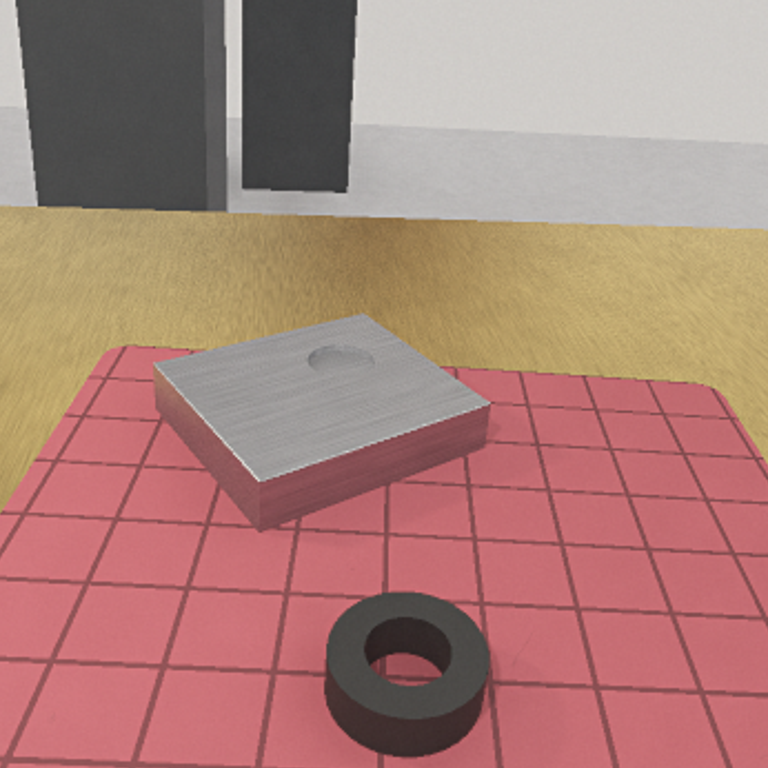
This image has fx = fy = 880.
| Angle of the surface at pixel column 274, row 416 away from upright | 90° |
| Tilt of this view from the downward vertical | 60° |
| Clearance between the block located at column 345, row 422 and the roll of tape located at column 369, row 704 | 7 centimetres |
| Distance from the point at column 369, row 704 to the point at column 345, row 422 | 16 centimetres |
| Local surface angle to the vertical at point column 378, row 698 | 89° |
